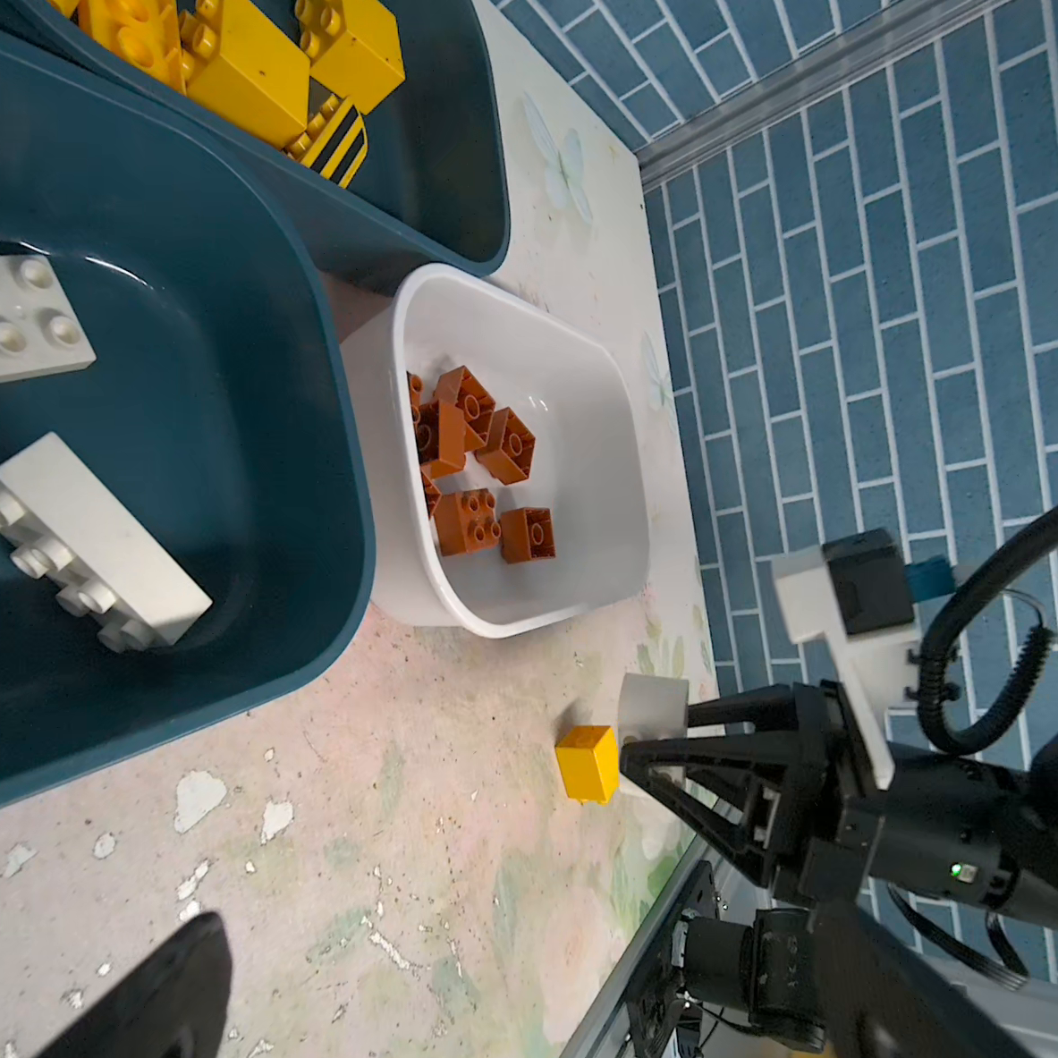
Which way should a wrist camera swing, right or left, to re-center its view from the long white plastic brick at (40, 501) to the brown square plastic brick at (505, 456)?
Options: right | left
right
When handing tools across in bottom-to-top image order, which of the yellow brick at (588, 743) or the brown square plastic brick at (505, 456) passes over last?
Options: the brown square plastic brick | the yellow brick
the brown square plastic brick
If the brown square plastic brick at (505, 456) were moved slightly rightward in the frame, would it get farther from the long white plastic brick at (40, 501) in the image?
Options: yes | no
yes
